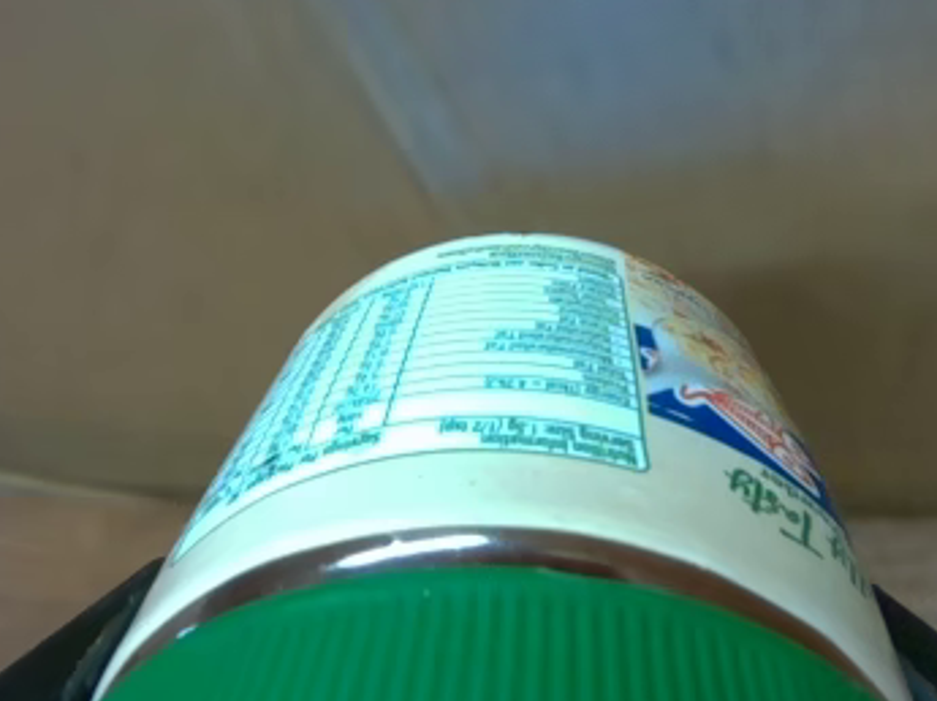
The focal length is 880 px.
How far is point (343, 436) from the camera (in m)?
0.074
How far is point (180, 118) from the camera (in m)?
0.209
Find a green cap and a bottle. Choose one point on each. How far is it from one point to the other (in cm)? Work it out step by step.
Green cap: pixel (427, 672), depth: about 5.4 cm
Bottle: pixel (511, 577), depth: about 5.9 cm
Offset in the image plane: about 0.7 cm
Depth offset = 5.9 - 5.4 = 0.5 cm
Distance = sqrt(offset in the image plane^2 + depth offset^2) = sqrt(0.7^2 + 0.5^2) = 0.9 cm
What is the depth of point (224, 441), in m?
0.334
